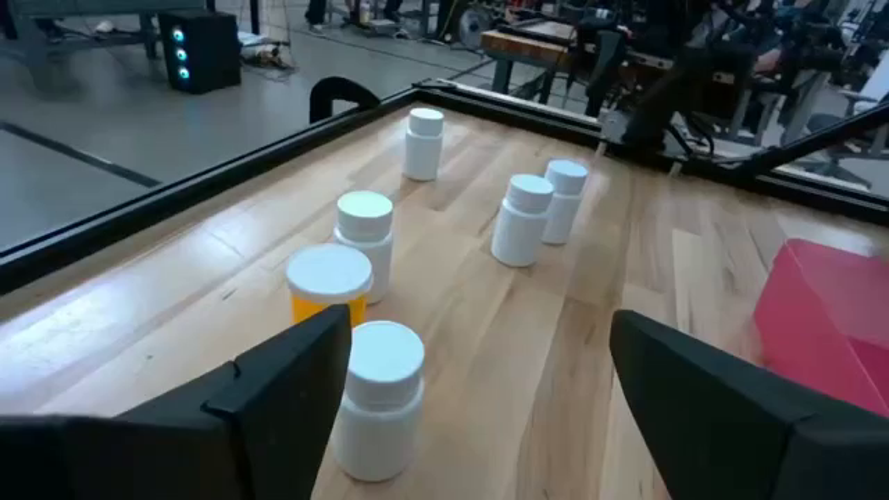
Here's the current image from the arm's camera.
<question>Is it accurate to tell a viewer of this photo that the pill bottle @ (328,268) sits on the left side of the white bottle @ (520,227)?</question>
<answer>yes</answer>
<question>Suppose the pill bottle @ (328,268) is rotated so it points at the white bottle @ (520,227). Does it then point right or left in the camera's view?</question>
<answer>right</answer>
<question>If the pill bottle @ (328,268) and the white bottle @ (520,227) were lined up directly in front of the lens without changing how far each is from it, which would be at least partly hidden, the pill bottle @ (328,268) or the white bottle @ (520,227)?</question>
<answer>the white bottle</answer>
